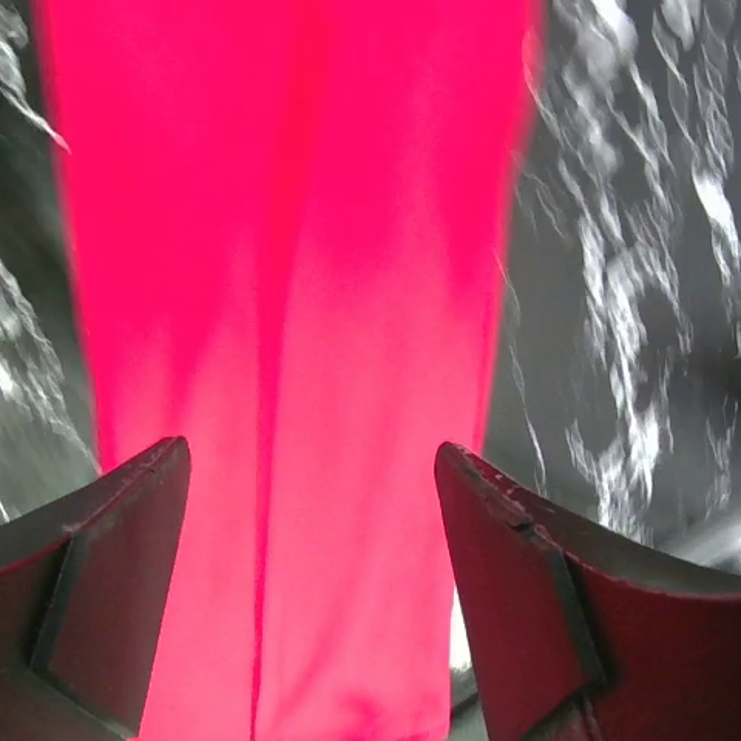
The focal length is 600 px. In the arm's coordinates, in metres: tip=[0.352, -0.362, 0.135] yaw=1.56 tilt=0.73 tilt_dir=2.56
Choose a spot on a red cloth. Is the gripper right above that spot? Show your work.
Red cloth: at (289, 169)
Spot straight below the gripper: (191, 353)
Gap right in the image: about 0.043 m
Gap up in the image: about 0.075 m
Image right, in the arm's axes = (cos(yaw), sin(yaw)) = (cos(1.56), sin(1.56)) = (0.011, 1.000)
Image up, in the arm's axes = (-sin(yaw), cos(yaw)) = (-1.000, 0.011)
Move = gap right * image right + gap up * image up = 0.043 * (0.011, 1.000) + 0.075 * (-1.000, 0.011) = (-0.075, 0.044) m
Target = tip + move = (0.352, -0.362) + (-0.075, 0.044) = (0.277, -0.318) m
Distance to move = sqrt((-0.075)^2 + 0.044^2) = 0.087 m
Lined up (within 0.02 m)? 0.087 >= 0.02, so no
